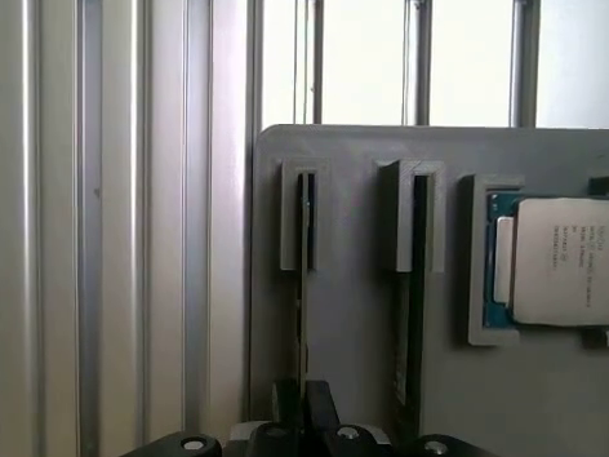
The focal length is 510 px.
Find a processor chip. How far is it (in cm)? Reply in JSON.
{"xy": [572, 240], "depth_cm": 16.6}
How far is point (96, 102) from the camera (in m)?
0.188
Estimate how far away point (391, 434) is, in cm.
18.3
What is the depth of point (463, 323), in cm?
17.8
